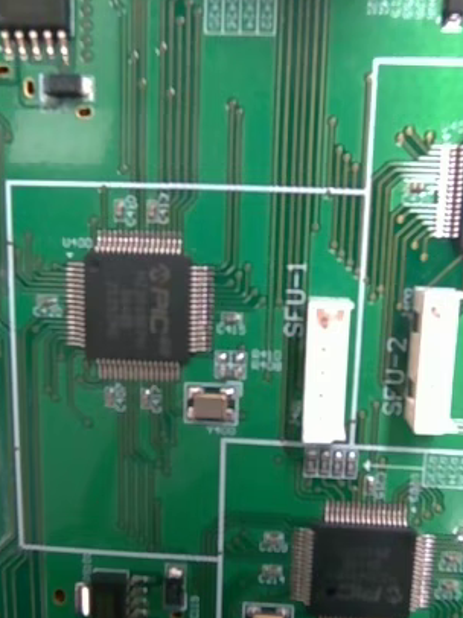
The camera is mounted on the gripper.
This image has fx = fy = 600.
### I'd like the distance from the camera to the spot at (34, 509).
60mm

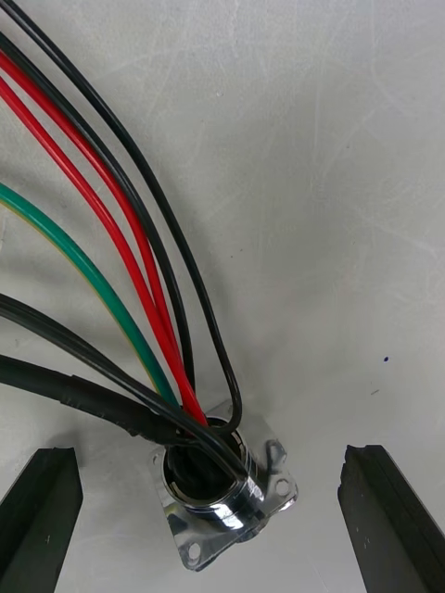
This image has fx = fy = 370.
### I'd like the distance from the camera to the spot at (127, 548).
120mm

